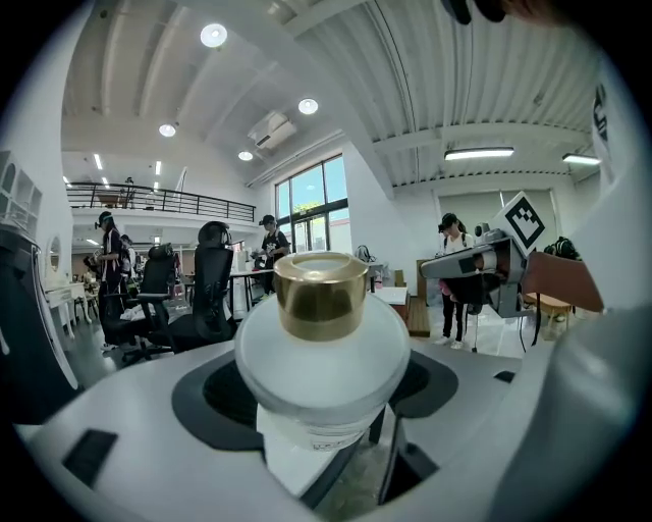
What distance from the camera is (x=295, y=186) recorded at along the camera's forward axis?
528.8 centimetres

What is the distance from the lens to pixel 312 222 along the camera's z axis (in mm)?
5056

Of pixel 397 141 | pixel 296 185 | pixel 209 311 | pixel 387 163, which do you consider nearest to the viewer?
pixel 209 311

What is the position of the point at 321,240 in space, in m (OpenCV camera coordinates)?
(-0.060, -0.677, 4.899)

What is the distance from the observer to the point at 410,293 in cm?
333.4

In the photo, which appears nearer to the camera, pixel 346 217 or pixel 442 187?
pixel 442 187

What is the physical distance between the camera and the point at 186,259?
412.7cm

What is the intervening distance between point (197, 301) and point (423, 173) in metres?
3.996

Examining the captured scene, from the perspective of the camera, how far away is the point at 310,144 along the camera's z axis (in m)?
4.044

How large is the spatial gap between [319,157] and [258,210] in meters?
3.410

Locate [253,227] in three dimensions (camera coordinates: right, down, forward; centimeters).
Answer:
(-297.1, -141.2, 610.8)

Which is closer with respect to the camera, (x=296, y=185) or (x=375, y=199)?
(x=375, y=199)

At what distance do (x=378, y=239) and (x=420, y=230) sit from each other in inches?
39.96

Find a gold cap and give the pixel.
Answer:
[320,295]

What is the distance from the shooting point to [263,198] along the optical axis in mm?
6010

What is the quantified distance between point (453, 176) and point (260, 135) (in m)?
5.259

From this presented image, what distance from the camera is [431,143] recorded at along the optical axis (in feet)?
4.888

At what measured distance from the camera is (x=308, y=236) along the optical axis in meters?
5.167
